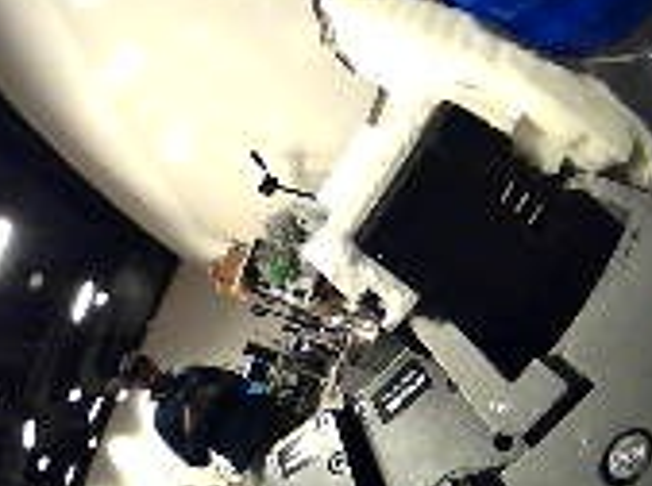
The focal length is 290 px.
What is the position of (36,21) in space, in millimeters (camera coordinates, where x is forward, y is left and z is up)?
(719, 1349, 1013)

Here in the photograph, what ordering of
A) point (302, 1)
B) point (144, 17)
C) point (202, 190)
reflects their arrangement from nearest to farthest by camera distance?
point (302, 1)
point (144, 17)
point (202, 190)

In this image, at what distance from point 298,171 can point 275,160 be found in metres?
0.13

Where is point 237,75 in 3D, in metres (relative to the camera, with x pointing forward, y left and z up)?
(0.900, 0.296, 0.582)

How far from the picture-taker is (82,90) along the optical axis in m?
1.20

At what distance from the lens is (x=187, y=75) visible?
94.6 cm

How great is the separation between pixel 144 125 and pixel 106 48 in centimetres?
56.8

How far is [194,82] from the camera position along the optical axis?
980mm

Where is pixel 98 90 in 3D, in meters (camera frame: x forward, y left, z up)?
(1.174, 1.221, 0.798)

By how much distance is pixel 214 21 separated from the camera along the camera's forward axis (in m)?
0.69

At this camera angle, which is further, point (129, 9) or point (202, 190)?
point (202, 190)

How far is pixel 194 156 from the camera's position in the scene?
5.155 ft

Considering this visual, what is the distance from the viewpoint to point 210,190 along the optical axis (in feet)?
6.53

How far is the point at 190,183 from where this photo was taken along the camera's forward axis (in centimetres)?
198.2

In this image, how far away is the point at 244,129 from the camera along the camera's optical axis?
119.6 cm

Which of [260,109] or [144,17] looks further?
[260,109]

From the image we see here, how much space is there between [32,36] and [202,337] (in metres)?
5.65

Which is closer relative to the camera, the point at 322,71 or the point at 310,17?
the point at 310,17

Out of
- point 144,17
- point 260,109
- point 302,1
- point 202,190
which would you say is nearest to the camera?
point 302,1

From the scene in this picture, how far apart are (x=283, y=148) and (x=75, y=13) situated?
109.7cm

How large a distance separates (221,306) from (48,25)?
5.61 m

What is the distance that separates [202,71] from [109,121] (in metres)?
1.07

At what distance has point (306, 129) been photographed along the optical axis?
1090mm
